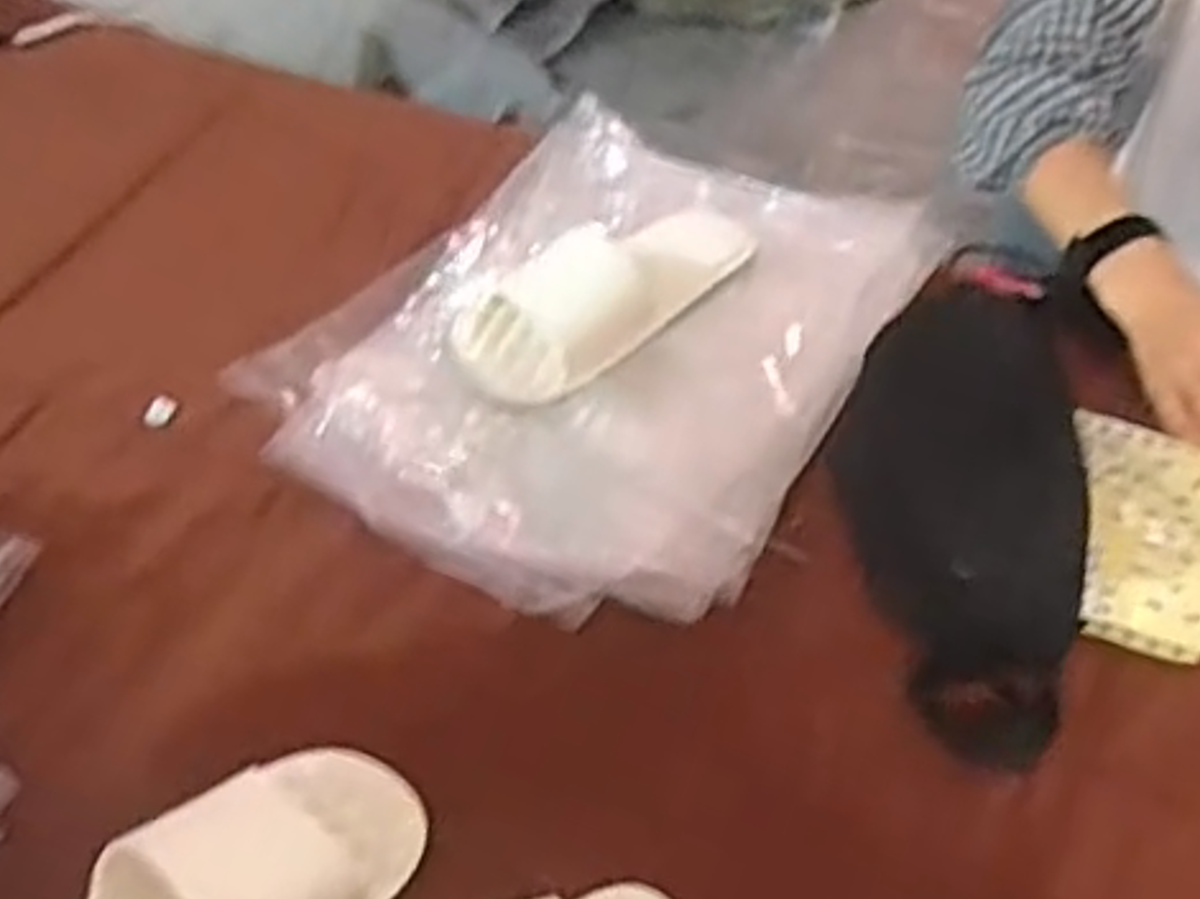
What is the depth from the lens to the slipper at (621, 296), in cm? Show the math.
Edges: (478, 392), (729, 216)
Real span parallel to the image plane ≈ 20.7 cm
Apparent span = √((729 − 478)² + (392 − 216)²) = 307 px
Focal length ≈ 1460 px
Depth = focal length × real span ÷ apparent span = 1460 × 20.7 ÷ 307 = 98.4 cm
